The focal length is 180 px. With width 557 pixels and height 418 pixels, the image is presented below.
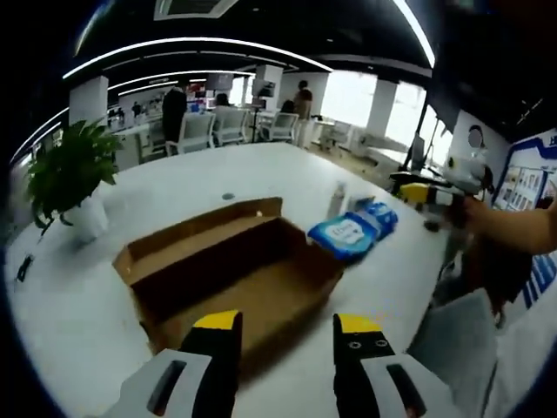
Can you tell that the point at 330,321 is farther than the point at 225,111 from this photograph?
No

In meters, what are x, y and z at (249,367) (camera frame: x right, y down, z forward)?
(-0.055, 0.205, 0.203)

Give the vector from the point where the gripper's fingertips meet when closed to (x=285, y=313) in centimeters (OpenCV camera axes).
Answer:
(-0.2, 9.6, 15.9)

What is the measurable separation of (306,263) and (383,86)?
522.7cm

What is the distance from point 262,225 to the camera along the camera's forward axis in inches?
12.89

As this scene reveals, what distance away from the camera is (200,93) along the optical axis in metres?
4.630

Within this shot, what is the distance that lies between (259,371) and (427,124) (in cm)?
494.5

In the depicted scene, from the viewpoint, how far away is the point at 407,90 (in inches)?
111.51

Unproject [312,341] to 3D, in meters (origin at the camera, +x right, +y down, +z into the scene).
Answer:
(0.040, 0.186, 0.250)

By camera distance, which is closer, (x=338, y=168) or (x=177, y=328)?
(x=177, y=328)

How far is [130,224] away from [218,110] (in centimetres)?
243.6

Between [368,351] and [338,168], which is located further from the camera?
[338,168]

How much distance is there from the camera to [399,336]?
25.8 cm

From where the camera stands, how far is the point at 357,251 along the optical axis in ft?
1.259

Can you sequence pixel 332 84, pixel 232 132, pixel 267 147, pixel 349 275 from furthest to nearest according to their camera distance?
pixel 332 84 > pixel 232 132 > pixel 267 147 > pixel 349 275

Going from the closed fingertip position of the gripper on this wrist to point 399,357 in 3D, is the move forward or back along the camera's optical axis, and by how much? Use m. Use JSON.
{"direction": "back", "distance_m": 0.073}

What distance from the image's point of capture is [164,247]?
13.05 inches

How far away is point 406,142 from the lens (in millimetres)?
3479

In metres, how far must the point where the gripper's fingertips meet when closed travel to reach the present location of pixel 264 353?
0.176

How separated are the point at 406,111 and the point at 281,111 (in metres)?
3.143

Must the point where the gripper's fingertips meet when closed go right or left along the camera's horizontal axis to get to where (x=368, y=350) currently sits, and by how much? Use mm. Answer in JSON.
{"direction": "right", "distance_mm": 39}

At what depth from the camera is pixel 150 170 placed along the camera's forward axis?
652 mm

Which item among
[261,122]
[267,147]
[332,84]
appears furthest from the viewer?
[332,84]

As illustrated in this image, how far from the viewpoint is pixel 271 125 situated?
2784mm

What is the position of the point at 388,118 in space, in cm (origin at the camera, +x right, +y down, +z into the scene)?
(255.0, -269.6, 355.6)

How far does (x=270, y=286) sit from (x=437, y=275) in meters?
0.490

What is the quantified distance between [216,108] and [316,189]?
94.44 inches
